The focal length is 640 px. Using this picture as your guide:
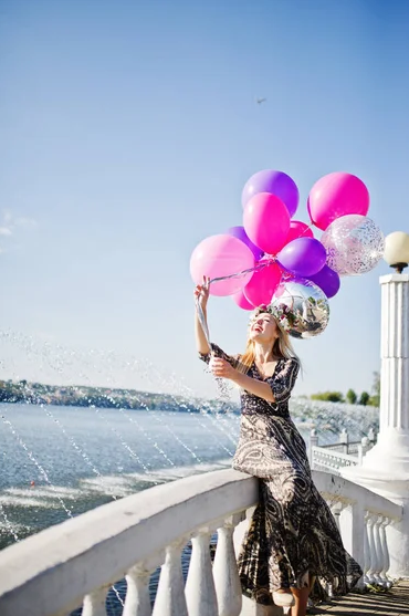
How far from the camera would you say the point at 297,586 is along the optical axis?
10.9 feet

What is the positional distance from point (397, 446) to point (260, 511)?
3.22m

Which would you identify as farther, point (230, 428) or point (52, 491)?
point (230, 428)

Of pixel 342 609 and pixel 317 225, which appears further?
pixel 317 225

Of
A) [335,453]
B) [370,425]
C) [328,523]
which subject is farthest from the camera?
[370,425]

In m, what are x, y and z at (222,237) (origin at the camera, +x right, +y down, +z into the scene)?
(0.13, -0.49, 4.39)

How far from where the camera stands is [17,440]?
30725mm

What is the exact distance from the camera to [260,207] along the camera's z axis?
15.0ft

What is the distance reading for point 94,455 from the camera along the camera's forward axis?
2790 centimetres

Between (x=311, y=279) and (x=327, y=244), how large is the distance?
0.29 metres

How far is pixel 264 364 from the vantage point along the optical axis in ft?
12.4

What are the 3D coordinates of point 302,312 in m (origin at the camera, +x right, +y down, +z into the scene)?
(0.65, 0.03, 4.23)

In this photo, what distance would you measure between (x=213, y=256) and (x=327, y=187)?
4.22ft

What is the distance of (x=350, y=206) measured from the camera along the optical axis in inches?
197

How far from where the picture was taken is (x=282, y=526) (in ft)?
10.9

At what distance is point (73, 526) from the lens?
235 cm

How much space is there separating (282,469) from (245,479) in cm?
20

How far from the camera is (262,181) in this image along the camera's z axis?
16.6 feet

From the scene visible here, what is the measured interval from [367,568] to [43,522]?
8.91 m

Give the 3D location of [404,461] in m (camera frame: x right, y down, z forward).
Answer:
(1.89, 1.46, 6.02)

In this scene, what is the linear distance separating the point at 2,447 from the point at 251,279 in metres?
24.6

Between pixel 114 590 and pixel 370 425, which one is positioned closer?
pixel 114 590

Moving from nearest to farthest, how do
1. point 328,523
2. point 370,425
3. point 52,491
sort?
point 328,523, point 52,491, point 370,425
